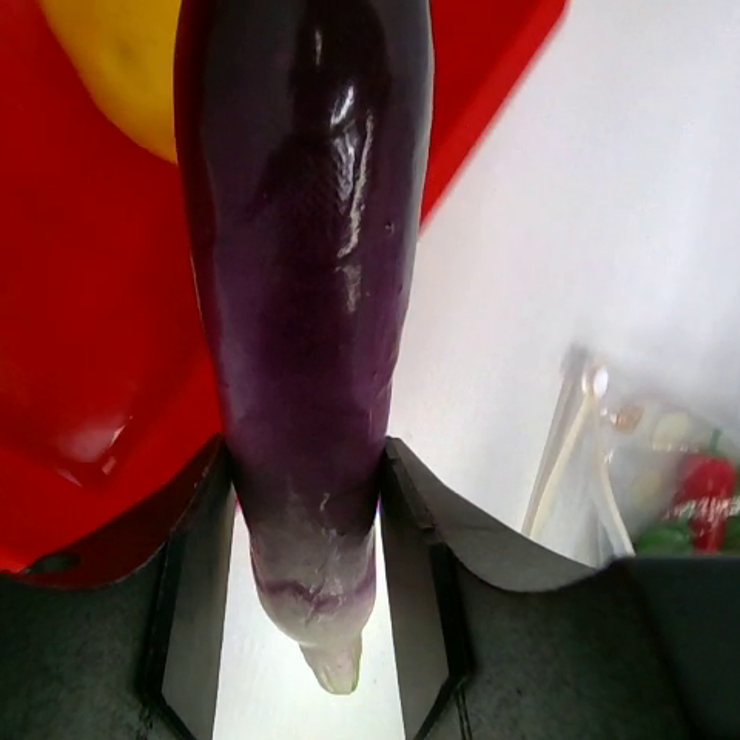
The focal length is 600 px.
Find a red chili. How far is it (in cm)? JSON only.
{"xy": [706, 492], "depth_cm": 38.5}
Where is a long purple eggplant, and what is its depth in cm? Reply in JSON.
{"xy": [302, 104], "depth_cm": 7.5}
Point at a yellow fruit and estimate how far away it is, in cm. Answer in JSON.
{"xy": [117, 42], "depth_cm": 18.4}
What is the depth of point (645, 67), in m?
0.345
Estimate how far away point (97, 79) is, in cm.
19.3
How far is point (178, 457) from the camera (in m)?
0.240
